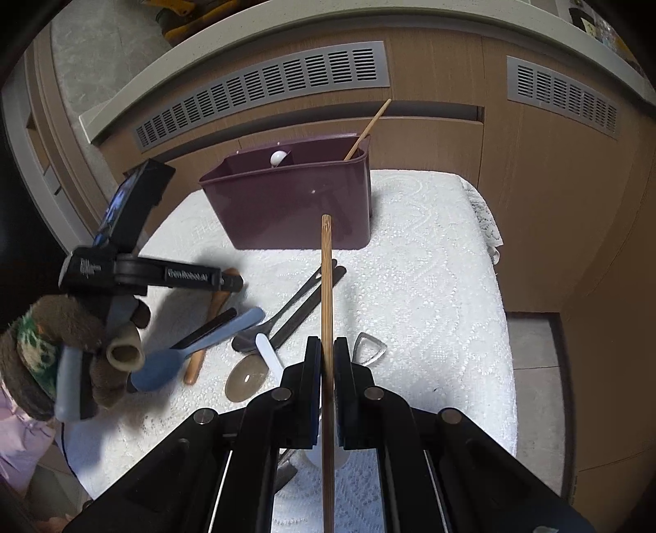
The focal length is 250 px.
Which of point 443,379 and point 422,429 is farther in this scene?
point 443,379

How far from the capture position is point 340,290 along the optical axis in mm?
242

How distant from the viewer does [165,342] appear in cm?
23.5

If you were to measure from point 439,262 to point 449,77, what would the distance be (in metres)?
0.291

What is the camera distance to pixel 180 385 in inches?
7.77

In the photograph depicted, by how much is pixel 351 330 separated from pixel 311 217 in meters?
0.120

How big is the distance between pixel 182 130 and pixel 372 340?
54.4 centimetres

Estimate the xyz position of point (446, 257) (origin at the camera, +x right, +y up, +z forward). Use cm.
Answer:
(12.7, 2.2, 24.5)

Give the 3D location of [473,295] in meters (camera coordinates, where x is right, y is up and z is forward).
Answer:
(0.138, -0.016, 0.208)

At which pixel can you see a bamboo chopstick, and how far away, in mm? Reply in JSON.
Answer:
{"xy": [326, 287], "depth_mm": 147}

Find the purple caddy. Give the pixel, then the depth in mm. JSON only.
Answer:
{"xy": [295, 205], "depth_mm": 245}

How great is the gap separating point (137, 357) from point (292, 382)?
5.70 inches

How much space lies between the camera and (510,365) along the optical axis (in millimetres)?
158

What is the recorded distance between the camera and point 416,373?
0.175m

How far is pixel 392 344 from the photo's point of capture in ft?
0.642

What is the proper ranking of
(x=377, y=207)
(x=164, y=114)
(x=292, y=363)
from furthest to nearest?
(x=164, y=114)
(x=377, y=207)
(x=292, y=363)

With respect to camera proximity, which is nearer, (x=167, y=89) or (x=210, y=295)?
(x=210, y=295)

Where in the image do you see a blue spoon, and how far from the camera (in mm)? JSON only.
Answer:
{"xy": [172, 361], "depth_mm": 207}

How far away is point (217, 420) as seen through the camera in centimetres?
6.3

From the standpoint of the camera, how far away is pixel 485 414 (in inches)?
5.46
